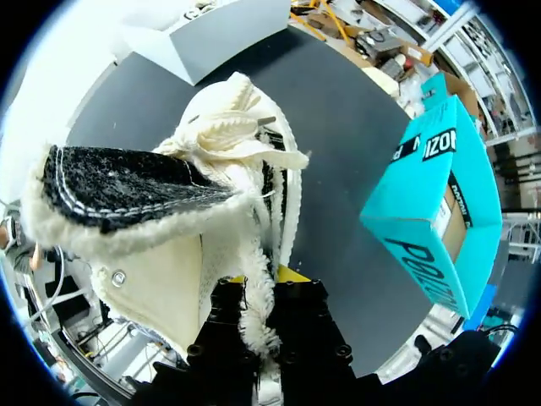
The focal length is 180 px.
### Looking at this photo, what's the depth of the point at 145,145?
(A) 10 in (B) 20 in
A

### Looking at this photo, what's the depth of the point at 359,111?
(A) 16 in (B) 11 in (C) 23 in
B

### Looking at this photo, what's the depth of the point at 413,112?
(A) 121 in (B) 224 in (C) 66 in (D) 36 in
D

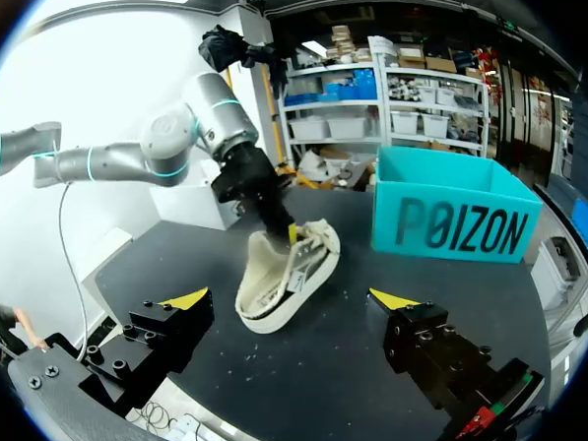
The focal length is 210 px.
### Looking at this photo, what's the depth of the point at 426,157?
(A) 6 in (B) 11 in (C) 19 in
C

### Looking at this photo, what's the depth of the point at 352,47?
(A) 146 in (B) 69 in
B

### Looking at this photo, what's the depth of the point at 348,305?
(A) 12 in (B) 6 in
A

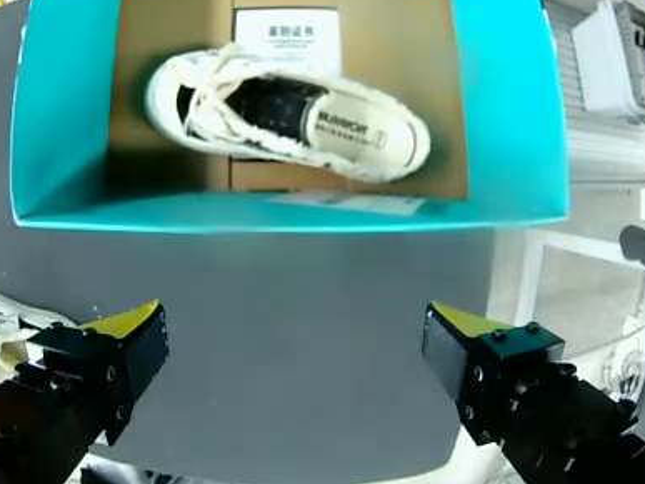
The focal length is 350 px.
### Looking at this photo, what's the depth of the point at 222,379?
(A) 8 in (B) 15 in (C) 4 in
B

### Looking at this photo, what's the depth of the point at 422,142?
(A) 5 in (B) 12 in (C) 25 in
B

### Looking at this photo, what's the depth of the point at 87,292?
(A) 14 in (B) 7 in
A

